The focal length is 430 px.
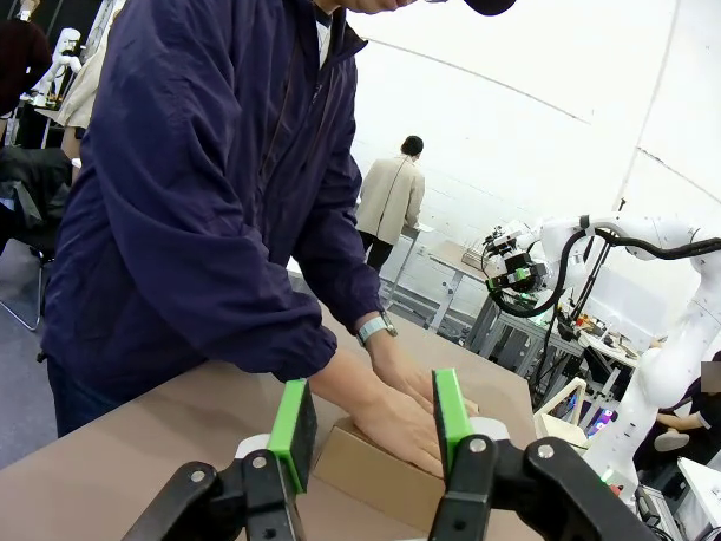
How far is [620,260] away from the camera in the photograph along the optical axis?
3.737 metres

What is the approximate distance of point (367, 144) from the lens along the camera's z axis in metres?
4.398

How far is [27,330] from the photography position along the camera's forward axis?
5.618 feet

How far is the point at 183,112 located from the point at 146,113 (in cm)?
3.9

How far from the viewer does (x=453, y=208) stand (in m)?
4.257

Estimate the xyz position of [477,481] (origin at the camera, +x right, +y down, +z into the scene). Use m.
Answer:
(0.027, 0.048, 0.088)

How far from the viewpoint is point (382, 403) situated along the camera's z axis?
0.465 m

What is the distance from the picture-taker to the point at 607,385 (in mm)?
2352

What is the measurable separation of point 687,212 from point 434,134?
2.817m

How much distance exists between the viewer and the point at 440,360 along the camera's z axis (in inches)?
39.62

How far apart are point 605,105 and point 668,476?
338.9 centimetres

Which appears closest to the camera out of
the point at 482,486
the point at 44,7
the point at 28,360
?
the point at 482,486

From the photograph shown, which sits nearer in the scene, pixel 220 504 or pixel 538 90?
pixel 220 504

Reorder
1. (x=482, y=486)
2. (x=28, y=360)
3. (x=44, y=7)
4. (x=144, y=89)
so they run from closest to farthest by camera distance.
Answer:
(x=482, y=486)
(x=144, y=89)
(x=28, y=360)
(x=44, y=7)

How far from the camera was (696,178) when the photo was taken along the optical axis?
3.395 m

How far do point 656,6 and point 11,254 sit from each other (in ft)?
20.242

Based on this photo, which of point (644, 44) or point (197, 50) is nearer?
point (197, 50)

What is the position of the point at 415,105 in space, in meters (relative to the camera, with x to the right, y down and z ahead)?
(0.565, -1.692, 4.168)

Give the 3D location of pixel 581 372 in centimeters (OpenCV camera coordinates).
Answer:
(151.2, 69.6, 261.8)

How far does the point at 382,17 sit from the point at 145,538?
4868 mm

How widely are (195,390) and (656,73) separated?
475.7 cm

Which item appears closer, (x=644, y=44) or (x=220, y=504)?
(x=220, y=504)

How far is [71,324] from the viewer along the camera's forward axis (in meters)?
0.491
